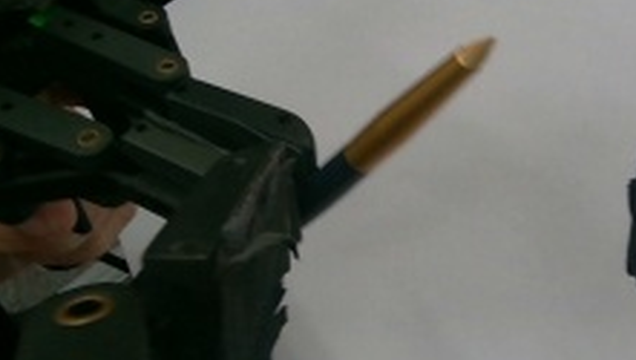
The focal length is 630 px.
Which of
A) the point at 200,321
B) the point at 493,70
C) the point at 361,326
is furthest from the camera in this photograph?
the point at 493,70

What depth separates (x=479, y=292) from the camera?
237 millimetres

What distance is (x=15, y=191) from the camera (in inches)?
5.94

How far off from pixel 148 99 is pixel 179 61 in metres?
0.013

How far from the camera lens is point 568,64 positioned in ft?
0.926

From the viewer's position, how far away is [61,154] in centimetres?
14.7

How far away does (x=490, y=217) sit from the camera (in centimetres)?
25.5

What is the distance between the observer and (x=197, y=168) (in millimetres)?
140

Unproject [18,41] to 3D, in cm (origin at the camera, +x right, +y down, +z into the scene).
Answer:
(-8.0, -3.8, 18.0)

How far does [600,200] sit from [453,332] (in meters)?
0.077

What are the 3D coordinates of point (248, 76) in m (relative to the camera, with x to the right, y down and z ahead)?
(-0.041, -0.064, 0.394)

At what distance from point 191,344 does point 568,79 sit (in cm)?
24.9

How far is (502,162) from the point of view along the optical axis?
26.7 centimetres

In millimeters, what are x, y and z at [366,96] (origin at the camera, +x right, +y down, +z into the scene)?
(27, -45, 334)

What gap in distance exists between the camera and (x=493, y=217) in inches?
10.00

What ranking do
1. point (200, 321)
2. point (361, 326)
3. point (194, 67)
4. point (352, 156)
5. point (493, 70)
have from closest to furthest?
point (200, 321), point (352, 156), point (361, 326), point (493, 70), point (194, 67)

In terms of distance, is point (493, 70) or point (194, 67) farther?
point (194, 67)

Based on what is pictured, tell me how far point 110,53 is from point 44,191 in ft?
0.139

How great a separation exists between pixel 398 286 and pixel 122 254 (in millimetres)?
160

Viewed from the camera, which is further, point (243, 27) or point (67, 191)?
point (243, 27)

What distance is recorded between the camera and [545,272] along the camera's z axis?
0.229 m

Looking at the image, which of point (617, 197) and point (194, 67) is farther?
point (194, 67)

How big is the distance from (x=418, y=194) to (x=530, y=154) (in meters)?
0.053
